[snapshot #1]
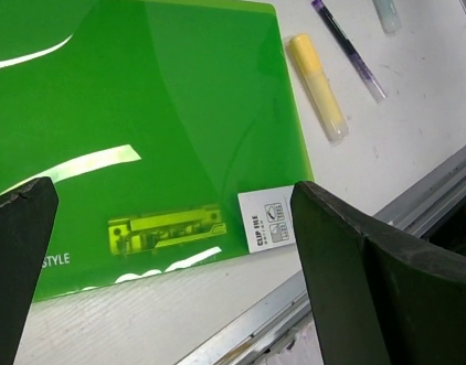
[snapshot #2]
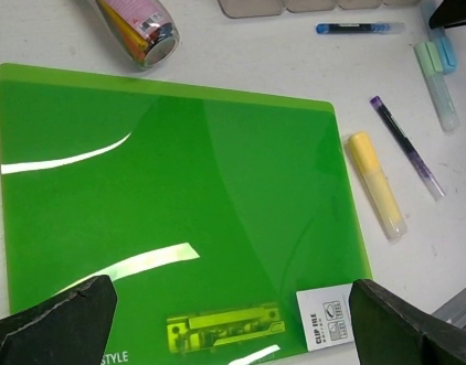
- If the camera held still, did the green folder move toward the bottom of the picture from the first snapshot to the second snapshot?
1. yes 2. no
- 1. yes
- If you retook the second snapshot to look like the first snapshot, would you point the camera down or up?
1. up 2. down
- 2. down
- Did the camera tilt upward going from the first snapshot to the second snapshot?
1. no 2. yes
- 2. yes
